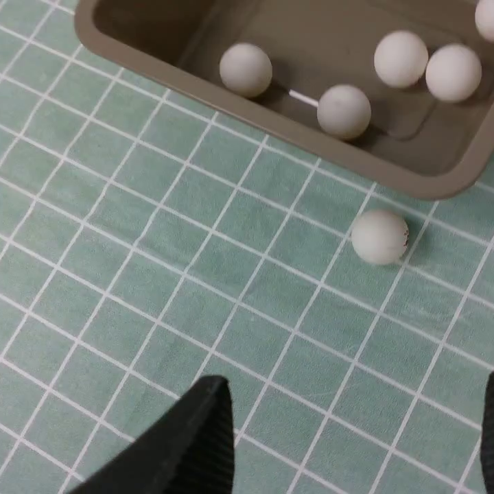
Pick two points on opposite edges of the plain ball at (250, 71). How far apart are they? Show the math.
Real size ≈ 4.0 cm
Edge pixels: (222, 57), (270, 81)
Size in pixels = sqrt((270 - 222)^2 + (81 - 57)^2) = 54 px
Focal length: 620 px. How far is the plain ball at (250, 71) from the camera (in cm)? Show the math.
Depth = focal length * real size / size in pixels = 620 * 4.0 / 54 = 45.9 cm
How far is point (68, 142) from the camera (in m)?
0.508
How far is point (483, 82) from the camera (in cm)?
47.0
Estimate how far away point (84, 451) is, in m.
0.437
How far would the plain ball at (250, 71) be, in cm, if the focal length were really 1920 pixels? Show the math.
Depth = focal length * real size / size in pixels = 1920 * 4.0 / 54 = 142.2 cm
